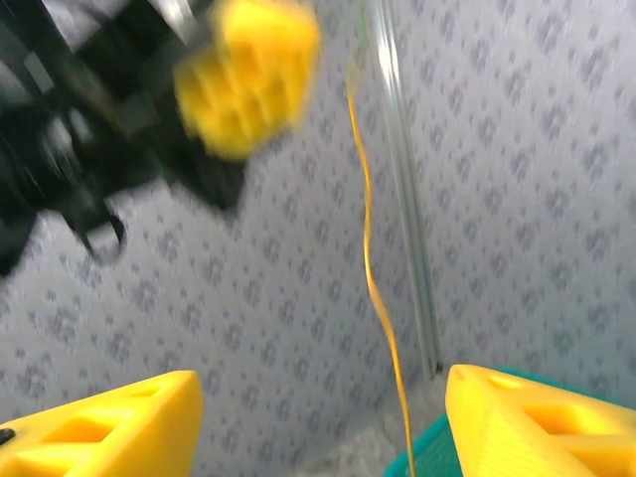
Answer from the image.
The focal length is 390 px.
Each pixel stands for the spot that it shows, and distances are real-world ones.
The spot at pixel column 348, row 374 and the spot at pixel column 372, row 222 sit about 0.343m from each other.
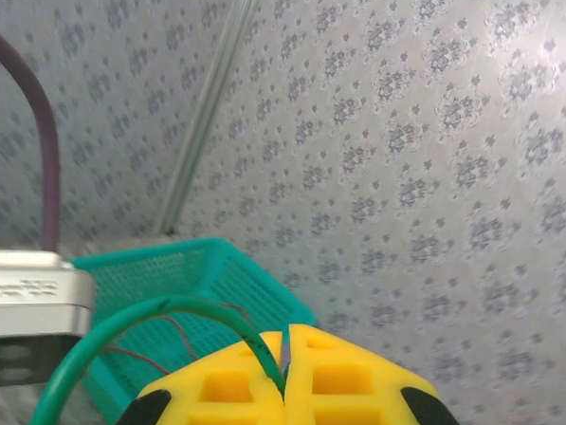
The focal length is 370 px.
The spot at pixel column 563, row 223 and the spot at pixel column 505, row 180 sit about 0.082m from each other.
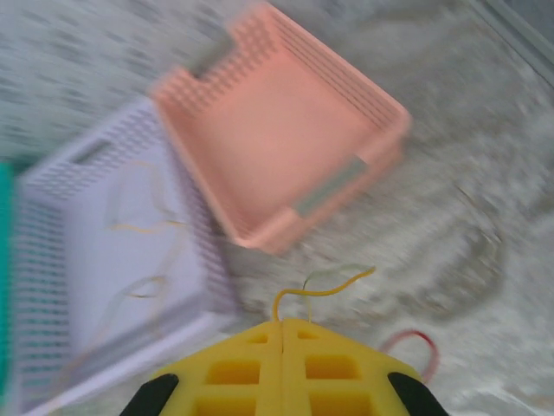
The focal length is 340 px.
The spot at pixel column 474, row 303 and the spot at pixel column 46, row 329 sit about 0.496m from each other.
